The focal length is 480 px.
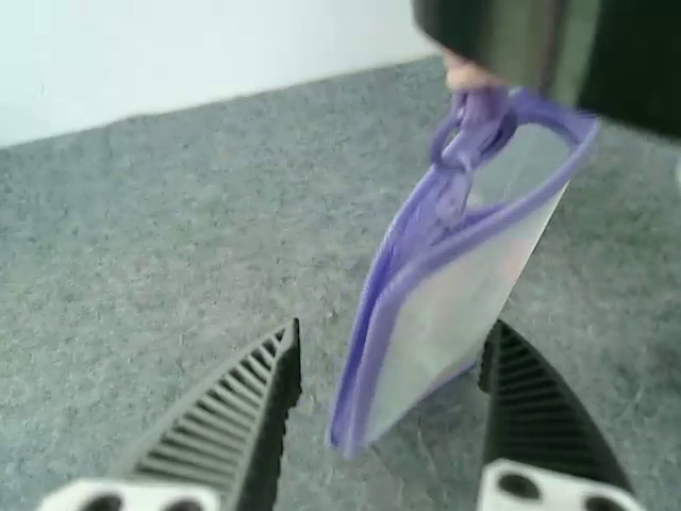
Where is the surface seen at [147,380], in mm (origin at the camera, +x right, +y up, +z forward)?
(-141, -92, 355)

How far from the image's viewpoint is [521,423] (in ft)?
0.296

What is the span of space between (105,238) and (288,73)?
24.3 centimetres

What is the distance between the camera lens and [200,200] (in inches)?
17.18

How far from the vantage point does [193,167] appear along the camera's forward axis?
45.6 centimetres

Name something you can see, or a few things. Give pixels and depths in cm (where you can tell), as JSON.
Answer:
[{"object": "pouch", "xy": [447, 309]}, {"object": "grey table", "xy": [161, 235], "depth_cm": 41.9}]

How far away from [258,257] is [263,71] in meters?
0.205

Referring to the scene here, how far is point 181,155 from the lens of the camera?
0.464 meters

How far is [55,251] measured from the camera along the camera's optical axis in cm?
41.6

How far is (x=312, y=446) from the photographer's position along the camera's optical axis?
12.91 inches

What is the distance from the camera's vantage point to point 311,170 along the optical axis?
44.9 centimetres

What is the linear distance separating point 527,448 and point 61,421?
1.172 feet

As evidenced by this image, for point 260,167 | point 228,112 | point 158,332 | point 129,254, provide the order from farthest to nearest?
point 228,112
point 260,167
point 129,254
point 158,332

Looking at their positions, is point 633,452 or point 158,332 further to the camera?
point 158,332

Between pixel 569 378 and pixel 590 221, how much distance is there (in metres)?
0.141

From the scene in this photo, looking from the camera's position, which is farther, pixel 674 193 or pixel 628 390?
pixel 674 193

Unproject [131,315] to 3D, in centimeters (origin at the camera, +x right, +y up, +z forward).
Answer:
(-16.4, -4.7, 38.3)

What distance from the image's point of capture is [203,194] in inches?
17.31
